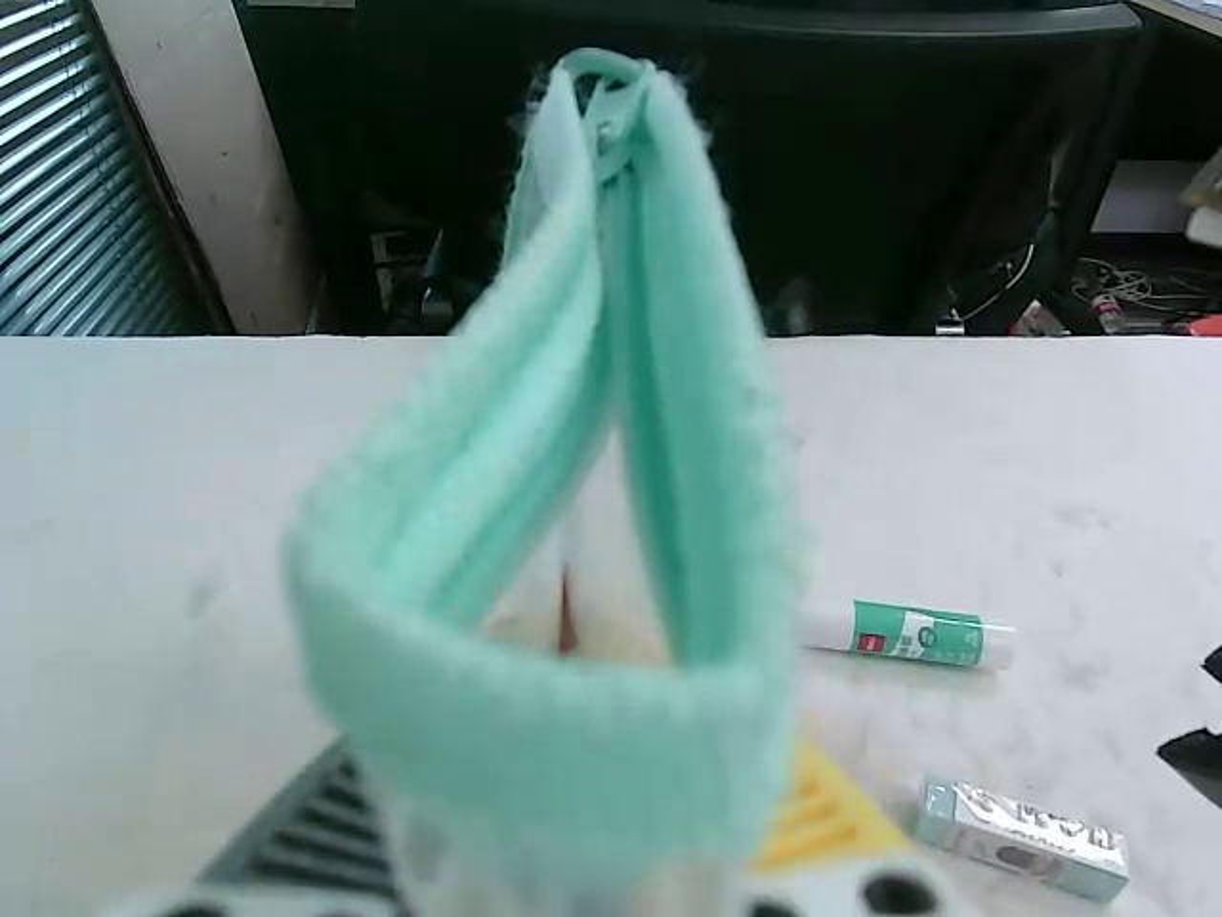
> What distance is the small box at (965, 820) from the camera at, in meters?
0.271 meters.
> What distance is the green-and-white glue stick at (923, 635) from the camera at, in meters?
0.327 meters.
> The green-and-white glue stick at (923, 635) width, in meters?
0.019 meters.
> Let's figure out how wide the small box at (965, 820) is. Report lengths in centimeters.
2.1 centimeters.
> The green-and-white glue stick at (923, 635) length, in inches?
3.0 inches.
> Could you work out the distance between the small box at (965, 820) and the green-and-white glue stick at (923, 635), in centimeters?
7.3 centimeters.
